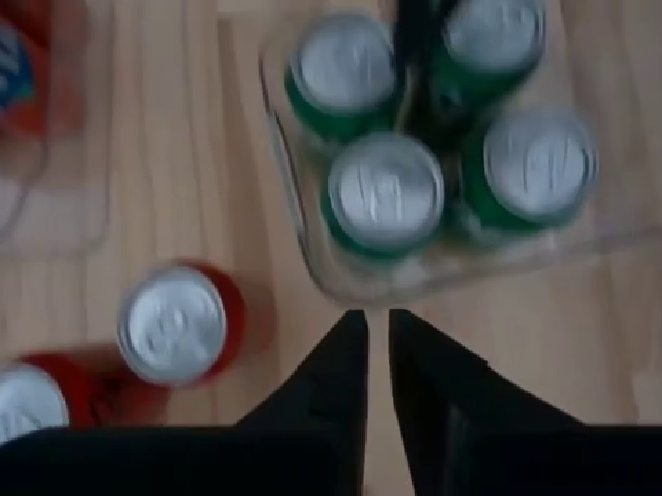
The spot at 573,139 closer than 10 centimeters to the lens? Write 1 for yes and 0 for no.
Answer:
0
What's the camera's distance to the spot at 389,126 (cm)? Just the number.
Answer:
23.8
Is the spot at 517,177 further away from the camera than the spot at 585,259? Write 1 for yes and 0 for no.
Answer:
0
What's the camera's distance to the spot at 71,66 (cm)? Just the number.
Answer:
34.0
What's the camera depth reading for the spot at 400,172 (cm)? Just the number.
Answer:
21.2
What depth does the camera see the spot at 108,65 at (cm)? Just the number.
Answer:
36.5
